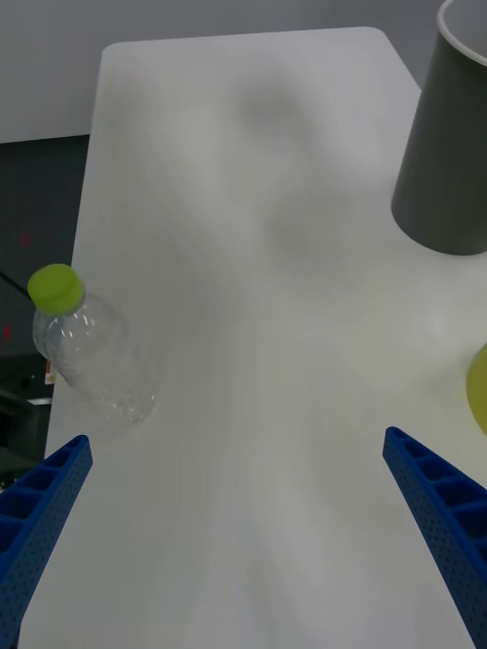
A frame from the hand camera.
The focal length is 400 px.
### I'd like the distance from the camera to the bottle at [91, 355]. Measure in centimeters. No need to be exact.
Looking through the camera, the bottle at [91, 355] is about 28 centimeters away.

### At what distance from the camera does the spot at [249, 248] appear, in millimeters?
The spot at [249, 248] has a depth from the camera of 535 millimeters.

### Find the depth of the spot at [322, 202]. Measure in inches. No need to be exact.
The distance from the camera to the spot at [322, 202] is 23 inches.

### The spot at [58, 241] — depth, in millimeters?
The estimated depth of the spot at [58, 241] from the camera is 1521 millimeters.

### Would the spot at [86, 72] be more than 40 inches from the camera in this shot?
Yes.

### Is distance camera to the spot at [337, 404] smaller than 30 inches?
Yes.

